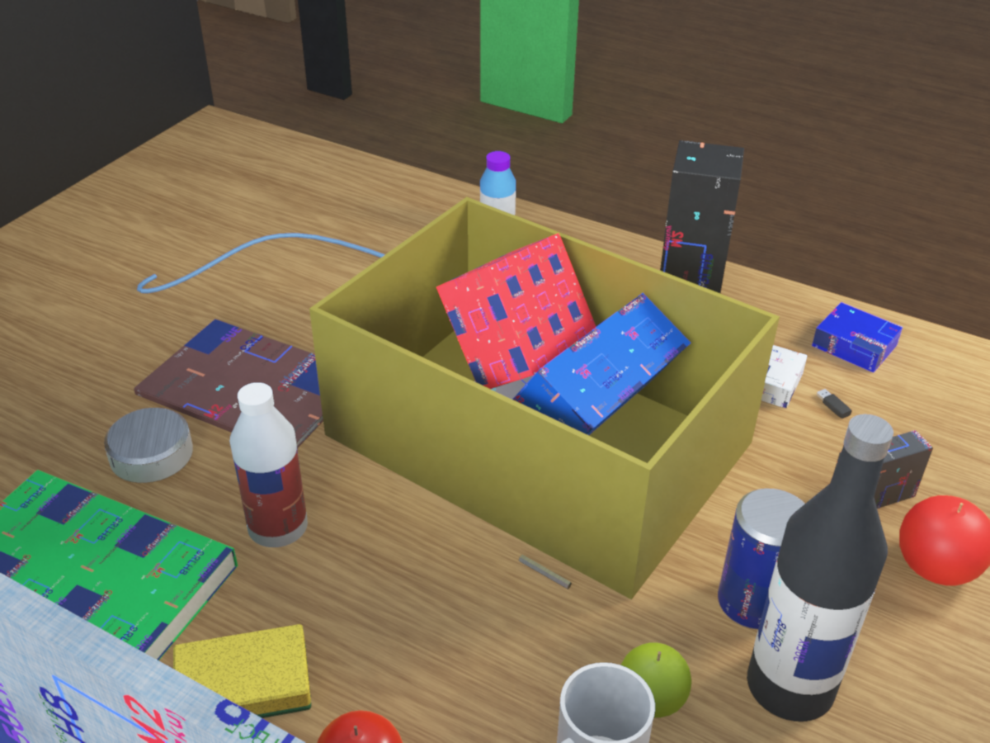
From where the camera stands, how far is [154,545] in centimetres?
103.0

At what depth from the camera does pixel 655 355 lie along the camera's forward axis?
1095 mm

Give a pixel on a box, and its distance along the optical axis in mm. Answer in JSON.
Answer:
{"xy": [701, 212], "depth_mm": 1245}

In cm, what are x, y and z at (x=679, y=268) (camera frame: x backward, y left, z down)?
(-129.9, -21.8, -12.2)

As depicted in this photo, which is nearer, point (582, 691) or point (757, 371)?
point (582, 691)

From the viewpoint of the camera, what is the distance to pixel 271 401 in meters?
0.978

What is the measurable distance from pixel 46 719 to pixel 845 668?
0.604m

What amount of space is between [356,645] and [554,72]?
2737mm

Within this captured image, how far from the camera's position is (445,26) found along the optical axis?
4.108 metres

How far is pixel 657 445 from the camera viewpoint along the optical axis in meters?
1.174

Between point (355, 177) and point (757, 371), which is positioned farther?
point (355, 177)

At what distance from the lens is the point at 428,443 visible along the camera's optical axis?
1.079 metres

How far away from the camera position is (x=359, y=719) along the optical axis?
85.0 centimetres

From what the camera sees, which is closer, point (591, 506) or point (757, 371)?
point (591, 506)

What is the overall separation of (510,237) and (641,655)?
20.01 inches

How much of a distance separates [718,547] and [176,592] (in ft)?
1.678

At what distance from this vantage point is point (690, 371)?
1173mm

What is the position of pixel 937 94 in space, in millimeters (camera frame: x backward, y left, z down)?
(-3715, -1497, -936)
